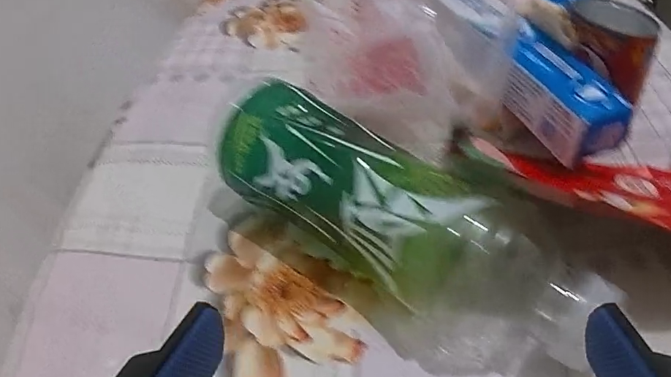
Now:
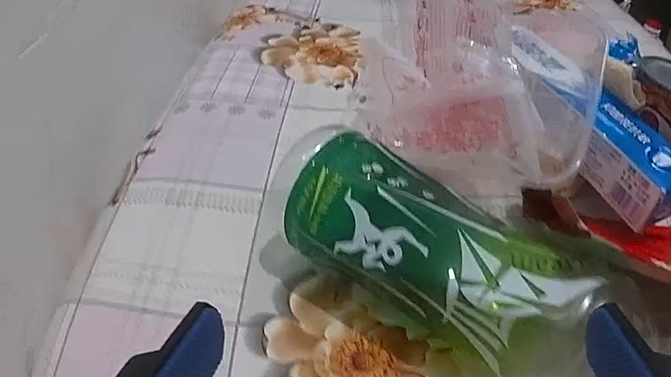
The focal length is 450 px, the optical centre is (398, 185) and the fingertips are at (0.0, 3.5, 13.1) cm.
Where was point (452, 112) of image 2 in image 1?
[370, 58]
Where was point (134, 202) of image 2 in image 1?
[105, 164]
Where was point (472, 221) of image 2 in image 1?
[374, 152]
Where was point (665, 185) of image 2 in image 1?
[589, 117]
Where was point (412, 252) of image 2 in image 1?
[319, 182]
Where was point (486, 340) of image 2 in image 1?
[382, 260]
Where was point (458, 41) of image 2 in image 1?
out of view
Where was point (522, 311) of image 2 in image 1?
[407, 229]
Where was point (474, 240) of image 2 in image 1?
[370, 166]
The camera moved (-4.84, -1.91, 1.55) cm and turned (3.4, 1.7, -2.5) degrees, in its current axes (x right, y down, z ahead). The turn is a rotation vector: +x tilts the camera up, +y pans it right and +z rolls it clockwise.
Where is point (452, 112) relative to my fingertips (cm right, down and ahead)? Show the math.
In image 1: (370, 58)
Lens distortion: small
With the camera's turn undone = (370, 58) rotated by (-3.4, -1.7, 2.5) degrees = (362, 85)
Shift in x = 362 - 452 = -90 px
Pixels from centre = 362 - 398 = -36 px
Depth = (focal length * move right - pixels from centre * move ahead) / shift = (450 * (-4.84) - (-36) * 1.55) / (-90) = (-2178 - (-55.8)) / (-90) = -2122.2 / (-90) = 23.6 cm
Right of the camera = (x - centre x) * depth / focal length = (452 - 398) * 23.6 / 450 = 2.8 cm
Down from the camera = (y - centre y) * depth / focal length = (112 - 185) * 23.6 / 450 = -3.8 cm
From the fingertips = (right, down, depth) - fingertips = (2.8, -3.8, 23.6) - (0.0, 3.5, 13.1) = (2.8, -7.3, 10.5) cm
Would the fingertips close on that exact spot? no
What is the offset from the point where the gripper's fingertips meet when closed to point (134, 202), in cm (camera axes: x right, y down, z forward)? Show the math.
In image 1: (105, 164)
Lens distortion: too large to triangulate
Estimated depth ≈ 25.7 cm
Right of the camera ≈ -17.2 cm
Down from the camera ≈ 1.1 cm
From the fingertips = (right, down, depth) - fingertips = (-17.2, 1.1, 25.7) - (0.0, 3.5, 13.1) = (-17.2, -2.4, 12.6) cm
Would the fingertips close on that exact spot? no
